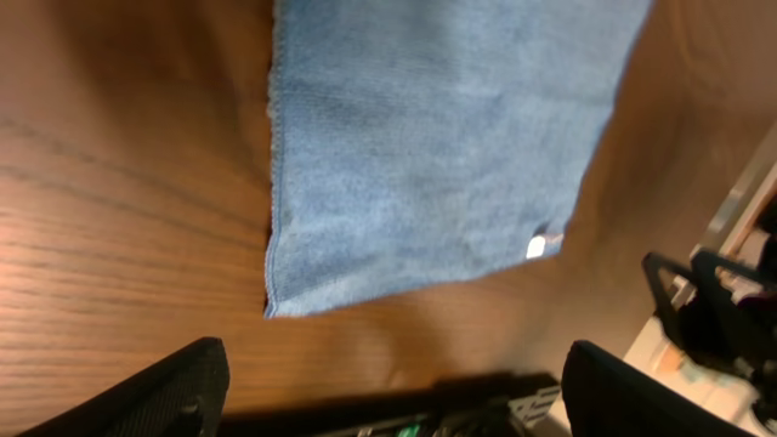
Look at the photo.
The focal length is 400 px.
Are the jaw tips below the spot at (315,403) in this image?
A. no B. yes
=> A.
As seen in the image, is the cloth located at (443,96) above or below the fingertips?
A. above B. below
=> A.
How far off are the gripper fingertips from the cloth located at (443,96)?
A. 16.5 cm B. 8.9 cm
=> A.
